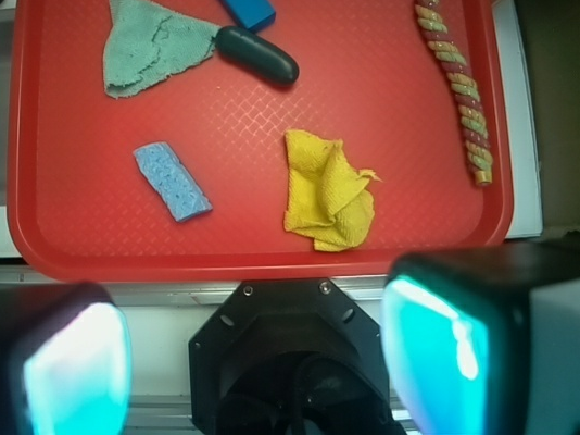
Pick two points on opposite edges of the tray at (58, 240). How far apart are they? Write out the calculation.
Actual span ≈ 41.5 cm
Edge pixels: (10, 106), (502, 95)
Span in pixels = √((502 − 10)² + (106 − 95)²) = 492 px
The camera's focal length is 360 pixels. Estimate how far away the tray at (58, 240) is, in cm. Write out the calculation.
Distance from the camera = focal length × actual span ÷ span in pixels = 360 × 41.5 ÷ 492 = 30.4 cm
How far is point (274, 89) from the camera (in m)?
0.30
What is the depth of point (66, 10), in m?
0.31
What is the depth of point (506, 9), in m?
0.32
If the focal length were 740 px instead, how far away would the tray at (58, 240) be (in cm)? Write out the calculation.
Distance from the camera = focal length × actual span ÷ span in pixels = 740 × 41.5 ÷ 492 = 62.4 cm
